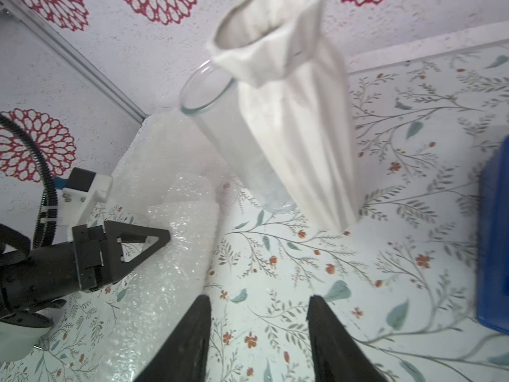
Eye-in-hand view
With the gripper as reference, the white ribbed vase located at (297, 132) sits to the right.
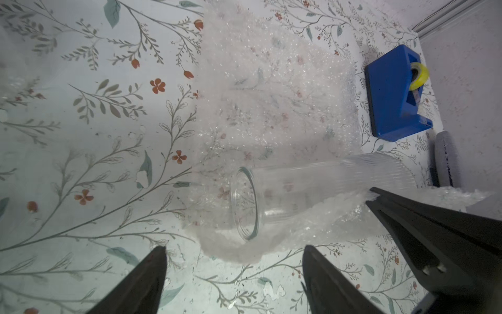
With the gripper as reference, the bubble wrap located at (271, 81) sits to the right.
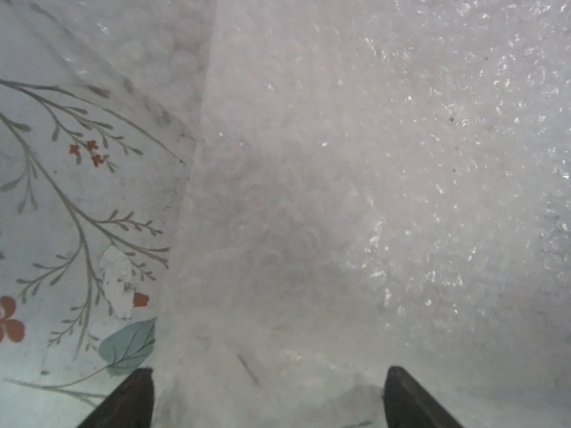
With the gripper as reference, the bubble wrap located at (401, 160) sits to the right.
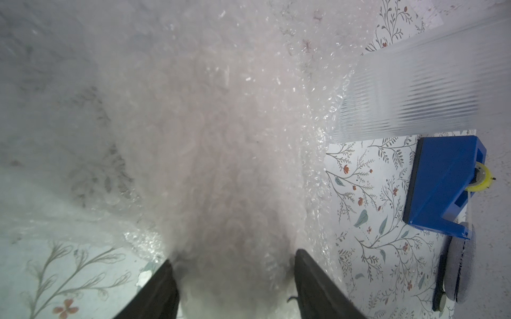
With the gripper as reference, the blue tape dispenser located at (442, 179) sits to the right.
